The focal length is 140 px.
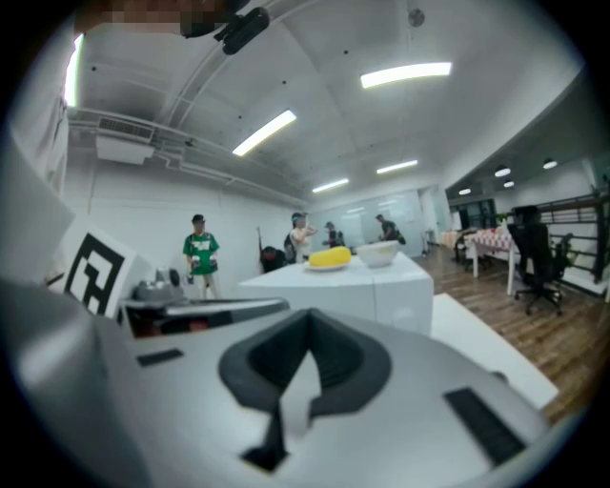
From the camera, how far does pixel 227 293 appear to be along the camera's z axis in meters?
2.845

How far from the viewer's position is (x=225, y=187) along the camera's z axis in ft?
10.378

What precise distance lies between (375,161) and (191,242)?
219.86 inches

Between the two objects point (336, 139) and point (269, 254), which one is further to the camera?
point (336, 139)

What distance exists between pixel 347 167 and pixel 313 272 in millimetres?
5318

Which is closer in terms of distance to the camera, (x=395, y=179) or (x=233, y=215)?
(x=233, y=215)

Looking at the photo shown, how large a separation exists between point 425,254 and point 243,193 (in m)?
5.785

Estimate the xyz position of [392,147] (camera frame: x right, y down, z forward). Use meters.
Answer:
(2.643, -2.965, 3.637)

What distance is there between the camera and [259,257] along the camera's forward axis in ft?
11.921

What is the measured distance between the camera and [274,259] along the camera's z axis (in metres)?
2.607

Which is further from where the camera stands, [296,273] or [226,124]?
[226,124]

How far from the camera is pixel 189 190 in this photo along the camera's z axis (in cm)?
238.8

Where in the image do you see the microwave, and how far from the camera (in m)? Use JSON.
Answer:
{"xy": [353, 286], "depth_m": 0.261}

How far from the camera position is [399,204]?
4321 mm

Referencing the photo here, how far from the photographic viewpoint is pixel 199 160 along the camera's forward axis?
228.1 centimetres

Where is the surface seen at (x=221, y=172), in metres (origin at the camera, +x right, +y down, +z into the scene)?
(-1.783, -1.432, 2.557)

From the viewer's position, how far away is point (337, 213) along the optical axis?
541.1cm

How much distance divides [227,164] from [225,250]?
201.0cm
